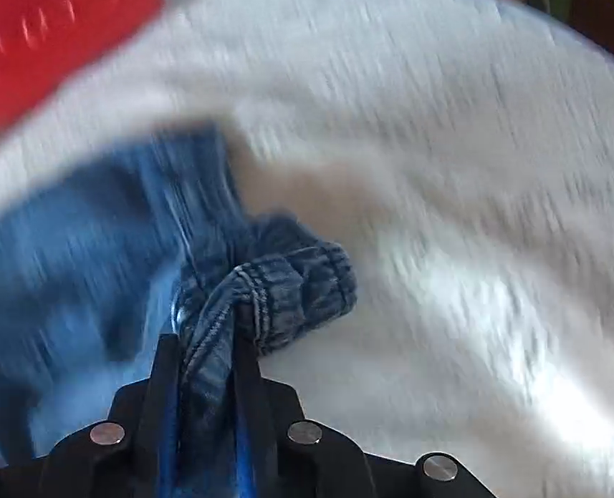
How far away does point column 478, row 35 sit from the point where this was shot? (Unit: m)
Somewhere near 0.322 m.
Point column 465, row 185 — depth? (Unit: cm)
It's about 24.4 cm away.
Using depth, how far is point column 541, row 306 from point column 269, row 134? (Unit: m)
They're about 0.209 m apart.
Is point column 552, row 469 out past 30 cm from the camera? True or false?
false
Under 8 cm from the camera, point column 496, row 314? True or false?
false
